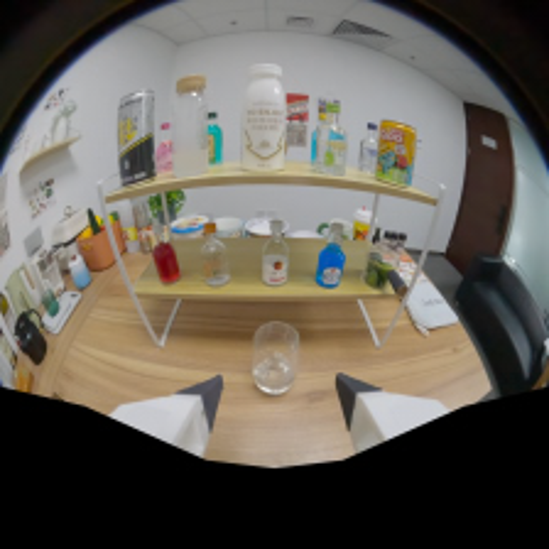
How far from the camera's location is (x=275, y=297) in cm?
31.4

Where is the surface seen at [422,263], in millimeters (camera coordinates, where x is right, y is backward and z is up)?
(233, -278, 20)

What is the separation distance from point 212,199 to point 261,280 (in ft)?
6.273

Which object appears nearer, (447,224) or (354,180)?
(354,180)

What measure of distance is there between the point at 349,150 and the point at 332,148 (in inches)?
76.51

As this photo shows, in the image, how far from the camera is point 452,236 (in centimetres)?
216.3

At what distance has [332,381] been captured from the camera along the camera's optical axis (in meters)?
0.355

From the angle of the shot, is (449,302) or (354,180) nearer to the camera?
(354,180)

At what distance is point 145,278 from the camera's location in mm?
339

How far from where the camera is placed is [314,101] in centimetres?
142.9

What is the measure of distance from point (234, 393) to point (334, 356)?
0.209m

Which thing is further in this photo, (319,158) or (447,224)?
(447,224)

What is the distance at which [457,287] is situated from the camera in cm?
177.6

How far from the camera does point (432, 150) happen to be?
1592mm

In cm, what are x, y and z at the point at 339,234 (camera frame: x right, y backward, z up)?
(9.0, -28.6, 5.9)

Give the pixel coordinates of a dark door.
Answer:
(486,185)

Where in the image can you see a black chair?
(508, 322)

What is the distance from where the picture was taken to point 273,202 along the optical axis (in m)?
2.024

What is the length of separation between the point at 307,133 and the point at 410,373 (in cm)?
197.8
